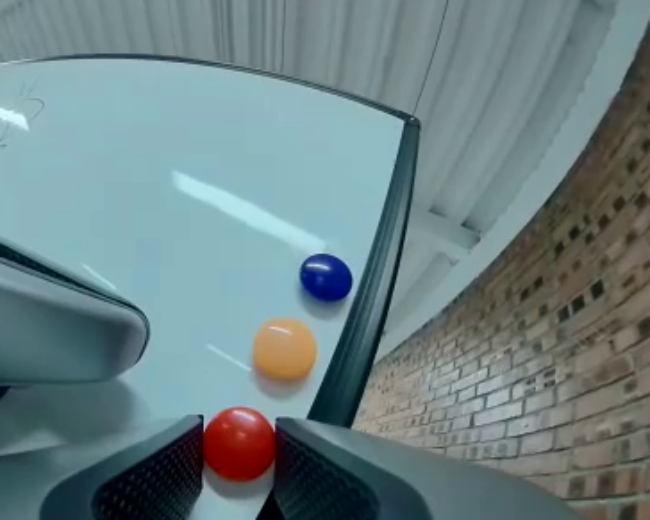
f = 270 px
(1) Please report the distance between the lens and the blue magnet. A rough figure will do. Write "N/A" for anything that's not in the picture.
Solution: 14 centimeters
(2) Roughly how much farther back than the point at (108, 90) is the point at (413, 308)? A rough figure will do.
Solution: 174 centimeters
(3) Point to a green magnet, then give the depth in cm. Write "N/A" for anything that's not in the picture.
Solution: N/A
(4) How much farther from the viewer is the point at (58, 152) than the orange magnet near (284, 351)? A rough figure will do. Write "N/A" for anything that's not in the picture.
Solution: 5 centimeters
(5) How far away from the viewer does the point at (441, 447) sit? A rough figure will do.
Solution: 95 centimeters
